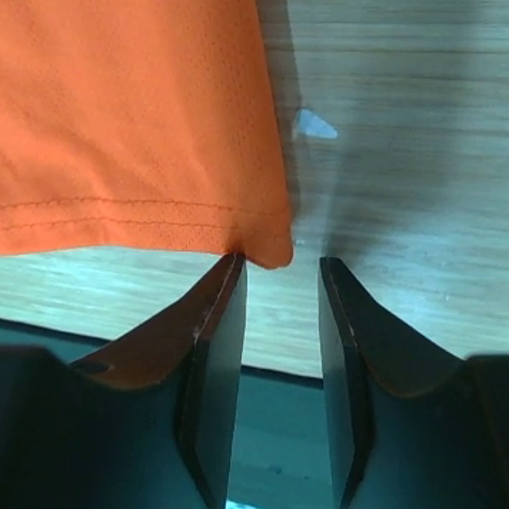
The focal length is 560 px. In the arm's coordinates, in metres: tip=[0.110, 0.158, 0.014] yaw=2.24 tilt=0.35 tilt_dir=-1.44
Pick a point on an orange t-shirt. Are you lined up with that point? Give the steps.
Orange t-shirt: at (50, 75)
Spot straight below the gripper: (279, 267)
Error right in the picture ≈ -0.057 m
Error up in the picture ≈ 0.047 m
Picture right, in the arm's axes = (cos(yaw), sin(yaw)) = (cos(2.24), sin(2.24)) = (-0.620, 0.784)
Picture up, in the arm's axes = (-sin(yaw), cos(yaw)) = (-0.784, -0.620)
Move = error right * picture right + error up * picture up = -0.057 * (-0.620, 0.784) + 0.047 * (-0.784, -0.620) = (-0.002, -0.074) m
Goal = tip + move = (0.110, 0.158) + (-0.002, -0.074) = (0.108, 0.084) m
Distance to move = sqrt((-0.002)^2 + (-0.074)^2) = 0.074 m
Lined up (within 0.02 m)? 0.074 >= 0.02, so no
